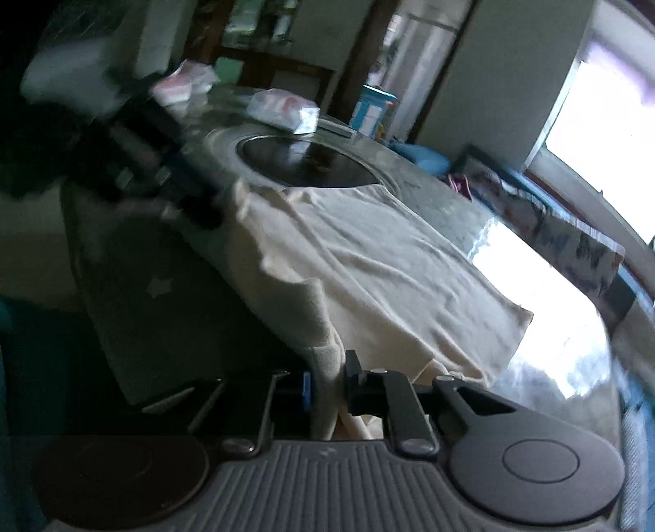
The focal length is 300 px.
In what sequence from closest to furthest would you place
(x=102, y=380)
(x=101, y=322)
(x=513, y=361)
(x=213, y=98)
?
(x=102, y=380), (x=101, y=322), (x=513, y=361), (x=213, y=98)

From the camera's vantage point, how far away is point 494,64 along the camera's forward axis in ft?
4.745

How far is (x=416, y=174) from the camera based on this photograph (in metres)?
0.623

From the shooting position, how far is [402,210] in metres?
0.405

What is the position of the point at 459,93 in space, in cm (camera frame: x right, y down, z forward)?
(92.6, -134.3, 170.4)

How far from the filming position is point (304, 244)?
0.261 m

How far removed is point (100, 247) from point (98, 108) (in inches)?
4.44

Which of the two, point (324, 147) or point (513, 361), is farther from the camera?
point (324, 147)

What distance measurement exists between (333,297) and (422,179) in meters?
0.506

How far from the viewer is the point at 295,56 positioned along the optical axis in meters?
2.358

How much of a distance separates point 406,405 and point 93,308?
0.646 ft

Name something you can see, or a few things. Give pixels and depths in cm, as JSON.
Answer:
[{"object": "table", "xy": [532, 295], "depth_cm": 39.8}, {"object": "cream garment", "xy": [369, 262], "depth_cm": 27.3}, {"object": "inset", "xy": [307, 160], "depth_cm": 46.5}]

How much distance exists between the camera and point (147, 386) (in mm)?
142

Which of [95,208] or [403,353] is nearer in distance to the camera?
[403,353]

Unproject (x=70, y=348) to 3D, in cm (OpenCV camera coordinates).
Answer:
(-16.0, 4.0, 13.6)

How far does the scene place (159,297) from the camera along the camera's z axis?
0.186 meters

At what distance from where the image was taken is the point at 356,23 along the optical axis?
6.213 feet

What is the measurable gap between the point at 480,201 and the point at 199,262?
1.811 metres
